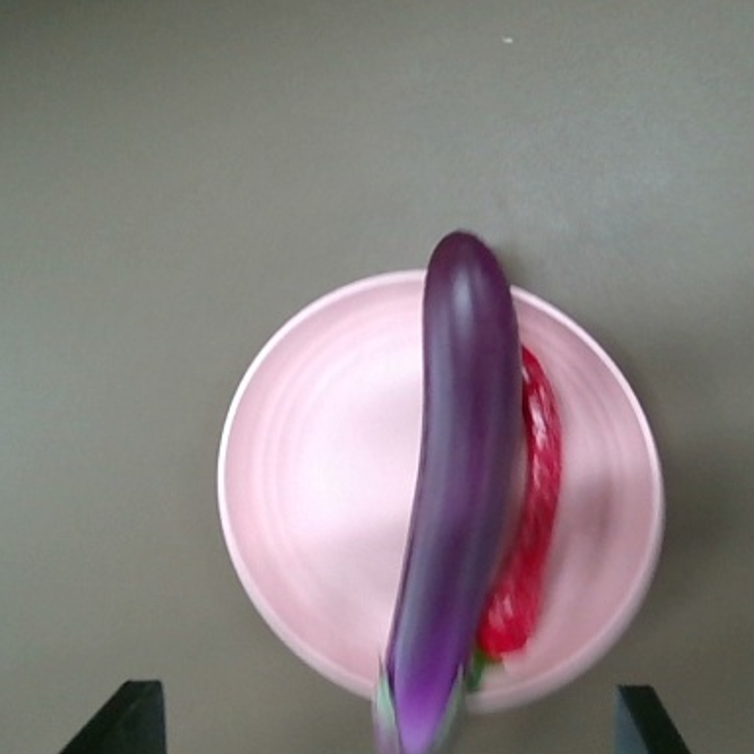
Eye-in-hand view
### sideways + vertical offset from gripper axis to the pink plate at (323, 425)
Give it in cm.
Left by 4.4 cm and up by 4.0 cm

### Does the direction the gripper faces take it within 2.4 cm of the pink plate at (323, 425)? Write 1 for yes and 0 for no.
0

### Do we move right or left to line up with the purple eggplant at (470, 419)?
Right

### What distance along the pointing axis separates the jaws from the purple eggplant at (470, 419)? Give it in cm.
11.9 cm

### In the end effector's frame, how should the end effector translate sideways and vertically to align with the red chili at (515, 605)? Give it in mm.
Right by 43 mm and down by 36 mm

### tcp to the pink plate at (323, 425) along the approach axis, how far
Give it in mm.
194 mm

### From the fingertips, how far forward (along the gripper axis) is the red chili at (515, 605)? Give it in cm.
16.5 cm

